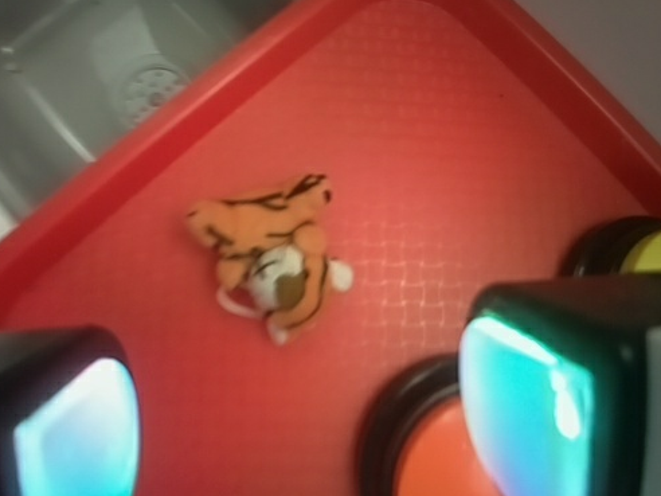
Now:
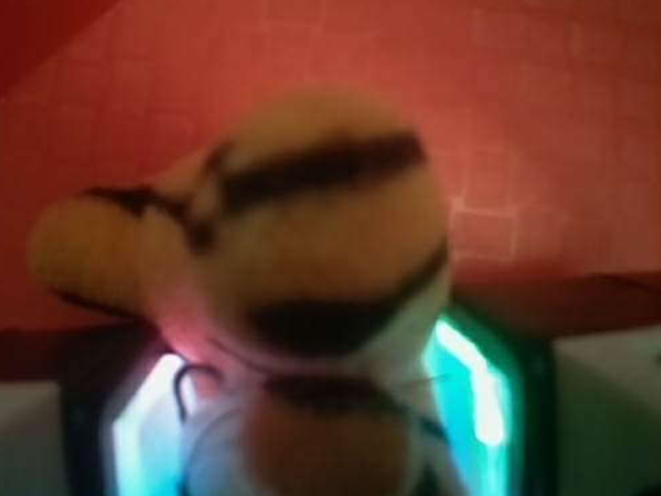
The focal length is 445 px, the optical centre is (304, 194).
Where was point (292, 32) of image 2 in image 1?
[265, 148]
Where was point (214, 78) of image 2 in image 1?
[238, 166]
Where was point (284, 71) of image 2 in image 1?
[263, 163]
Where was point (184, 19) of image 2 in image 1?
[225, 146]
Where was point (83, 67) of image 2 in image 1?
[189, 165]
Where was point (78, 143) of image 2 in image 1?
[189, 193]
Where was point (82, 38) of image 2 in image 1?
[187, 154]
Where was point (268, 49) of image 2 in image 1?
[257, 155]
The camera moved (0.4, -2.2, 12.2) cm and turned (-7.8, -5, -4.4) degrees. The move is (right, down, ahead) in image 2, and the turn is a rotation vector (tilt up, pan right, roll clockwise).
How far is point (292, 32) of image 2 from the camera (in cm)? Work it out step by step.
Match in image 1: (265, 148)
Lens distortion: small
Without the rotation = (265, 148) rotated by (7.8, 5, 4.4) degrees = (310, 84)
Disparity in y = 84 - 32 = 52 px
Pixels from centre = 84 - 194 = -110 px
Depth = (focal length * move down - pixels from centre * move ahead) / disparity = (445 * (-2.2) - (-110) * 12.2) / 52 = (-979 - (-1342)) / 52 = 363 / 52 = 7.0 cm
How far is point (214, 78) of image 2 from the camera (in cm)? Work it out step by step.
Match in image 1: (238, 166)
Lens distortion: small
Without the rotation = (238, 166) rotated by (7.8, 5, 4.4) degrees = (281, 101)
Disparity in x = 281 - 214 = 67 px
Pixels from centre = 281 - 304 = -23 px
Depth = (focal length * move right - pixels from centre * move ahead) / disparity = (445 * 0.4 - (-23) * 12.2) / 67 = (178 - (-280.6)) / 67 = 458.6 / 67 = 6.8 cm
